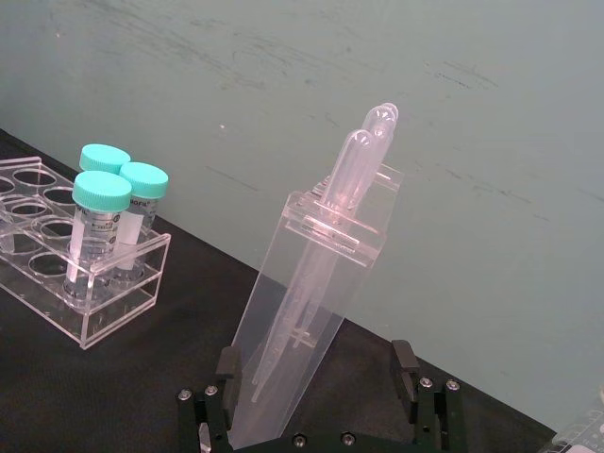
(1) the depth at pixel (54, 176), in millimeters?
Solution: 326 mm.
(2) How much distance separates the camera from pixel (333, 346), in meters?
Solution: It's about 0.370 m away.
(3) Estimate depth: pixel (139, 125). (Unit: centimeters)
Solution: Pixel (139, 125) sits about 74.3 cm away.
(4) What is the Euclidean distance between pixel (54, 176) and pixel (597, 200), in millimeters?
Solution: Approximately 672 mm.
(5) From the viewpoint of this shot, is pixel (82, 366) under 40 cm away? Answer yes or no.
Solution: yes
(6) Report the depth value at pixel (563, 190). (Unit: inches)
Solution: That's 20.9 in.
